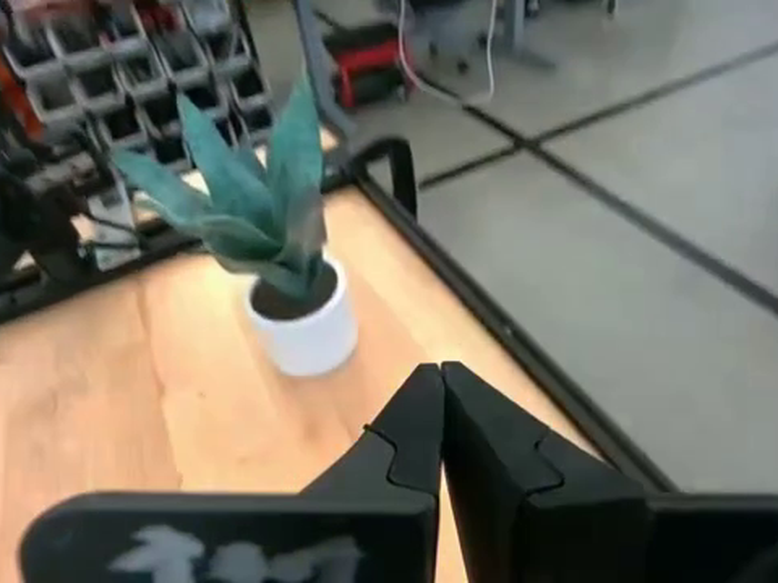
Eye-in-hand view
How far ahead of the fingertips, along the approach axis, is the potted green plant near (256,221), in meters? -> 0.282 meters
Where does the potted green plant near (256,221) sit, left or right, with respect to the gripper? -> Left
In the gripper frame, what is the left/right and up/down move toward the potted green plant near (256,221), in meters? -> 0.106 meters to the left, 0.030 meters down
